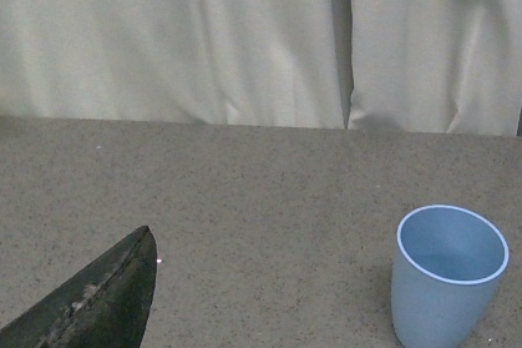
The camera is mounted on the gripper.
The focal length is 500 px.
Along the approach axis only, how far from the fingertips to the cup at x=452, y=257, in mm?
220 millimetres
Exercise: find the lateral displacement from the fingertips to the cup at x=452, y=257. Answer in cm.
9.9 centimetres right
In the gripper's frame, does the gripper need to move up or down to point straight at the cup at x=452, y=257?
down
